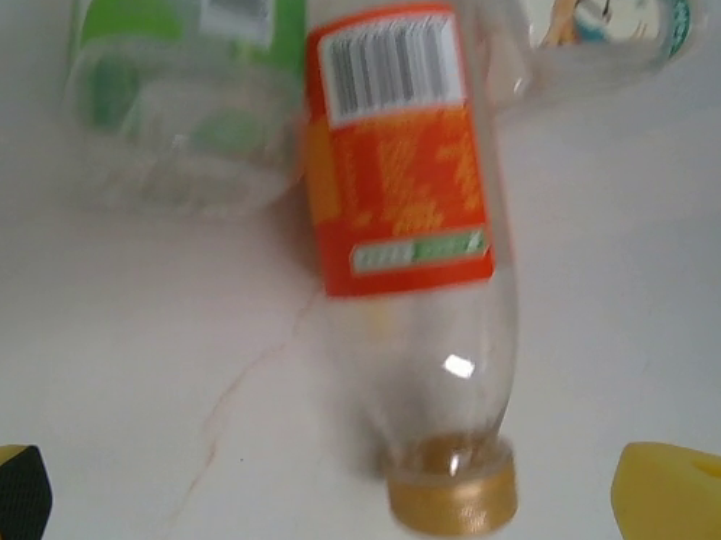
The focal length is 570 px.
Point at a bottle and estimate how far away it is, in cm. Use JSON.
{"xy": [407, 204], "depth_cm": 14.7}
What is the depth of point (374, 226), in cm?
15.1
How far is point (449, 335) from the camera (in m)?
0.152
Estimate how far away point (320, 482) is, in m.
0.182
